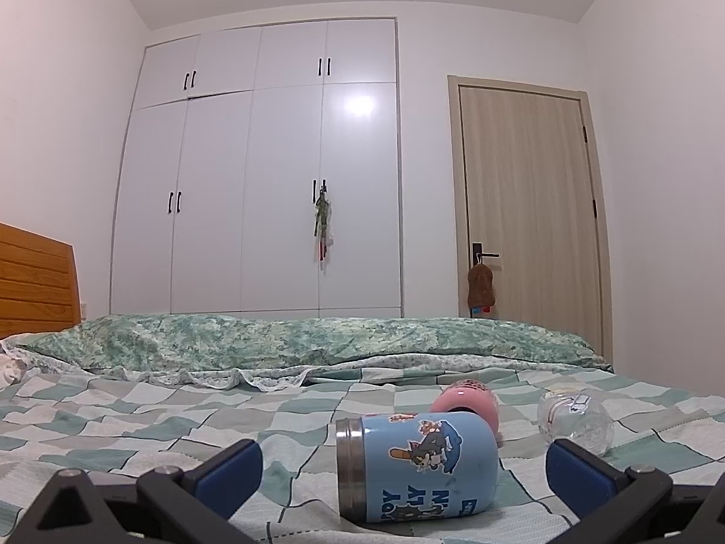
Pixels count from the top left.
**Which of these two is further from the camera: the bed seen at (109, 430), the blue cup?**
The bed.

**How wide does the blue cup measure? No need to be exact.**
Approx. 3 inches.

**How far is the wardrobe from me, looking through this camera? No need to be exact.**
Approx. 90 inches.

